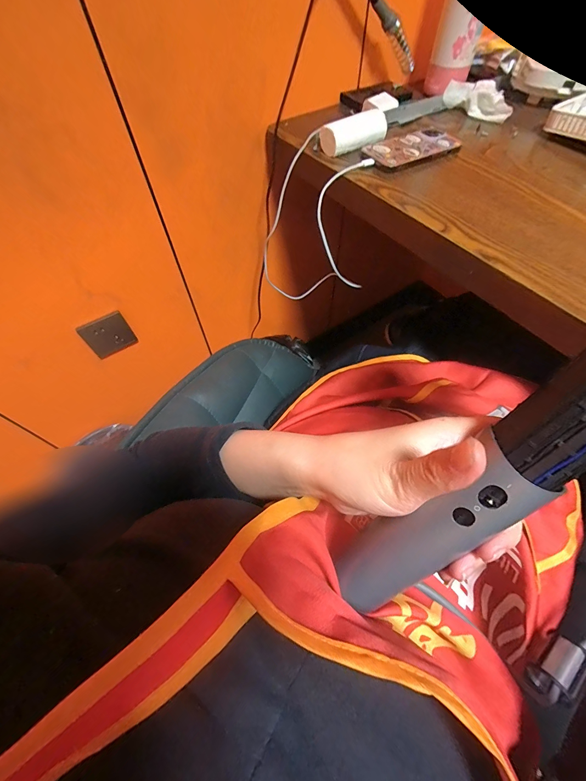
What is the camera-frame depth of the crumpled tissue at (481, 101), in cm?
52.8
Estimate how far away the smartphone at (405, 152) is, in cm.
46.1
